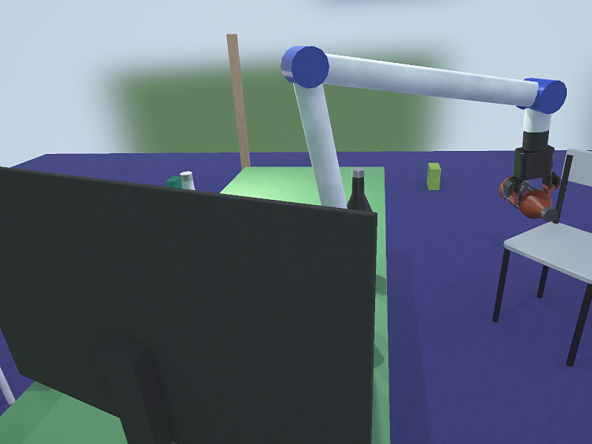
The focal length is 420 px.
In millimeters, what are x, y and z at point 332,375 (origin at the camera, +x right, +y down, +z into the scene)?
(34, 142, 386)

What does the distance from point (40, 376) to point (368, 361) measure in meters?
0.576

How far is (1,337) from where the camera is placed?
90.27 inches

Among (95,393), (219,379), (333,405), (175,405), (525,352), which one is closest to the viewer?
(333,405)

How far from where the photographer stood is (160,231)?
0.409m

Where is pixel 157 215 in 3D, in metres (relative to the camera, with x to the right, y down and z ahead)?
(-0.133, -0.006, 0.402)

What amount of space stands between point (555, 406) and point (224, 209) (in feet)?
6.182

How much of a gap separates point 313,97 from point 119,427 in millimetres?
662

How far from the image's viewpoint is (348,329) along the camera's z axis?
1.169 feet

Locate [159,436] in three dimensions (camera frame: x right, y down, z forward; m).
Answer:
(-0.176, 0.277, 0.540)

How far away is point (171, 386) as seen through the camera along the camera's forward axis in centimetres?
51.3

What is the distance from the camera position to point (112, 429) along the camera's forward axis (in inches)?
28.63

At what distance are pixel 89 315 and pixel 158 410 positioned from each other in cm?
14.9

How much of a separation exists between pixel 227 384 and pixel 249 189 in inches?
55.72

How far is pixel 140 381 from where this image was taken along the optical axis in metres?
0.496

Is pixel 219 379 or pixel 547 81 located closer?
pixel 219 379

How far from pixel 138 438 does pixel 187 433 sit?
0.224 feet

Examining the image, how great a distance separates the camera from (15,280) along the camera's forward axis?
0.577 metres

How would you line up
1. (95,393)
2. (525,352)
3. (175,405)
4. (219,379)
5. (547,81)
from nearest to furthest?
(219,379) → (175,405) → (95,393) → (547,81) → (525,352)

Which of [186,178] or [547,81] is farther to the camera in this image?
[186,178]

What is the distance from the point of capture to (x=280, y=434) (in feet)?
1.496

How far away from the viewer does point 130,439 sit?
1.835 feet

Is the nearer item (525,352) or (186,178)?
(186,178)
